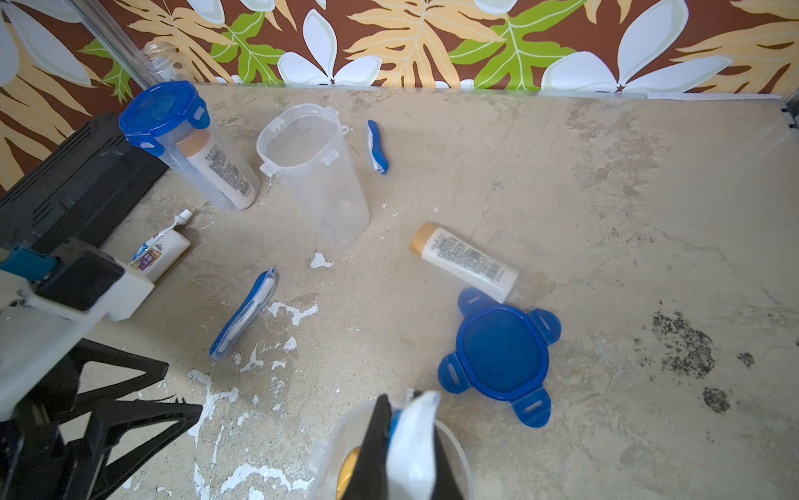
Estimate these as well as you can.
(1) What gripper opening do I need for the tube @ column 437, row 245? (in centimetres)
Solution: Somewhere near 3.4 cm.
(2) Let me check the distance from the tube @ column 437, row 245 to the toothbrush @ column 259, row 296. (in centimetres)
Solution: Around 21.8 cm.
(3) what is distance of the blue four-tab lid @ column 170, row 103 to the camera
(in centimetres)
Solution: About 30.8 cm from the camera.
